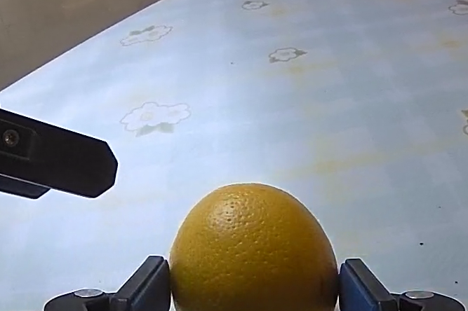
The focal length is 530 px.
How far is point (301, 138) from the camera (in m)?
0.278
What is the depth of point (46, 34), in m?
1.009
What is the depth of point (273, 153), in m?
0.271
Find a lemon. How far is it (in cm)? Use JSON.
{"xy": [253, 267], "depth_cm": 12.1}
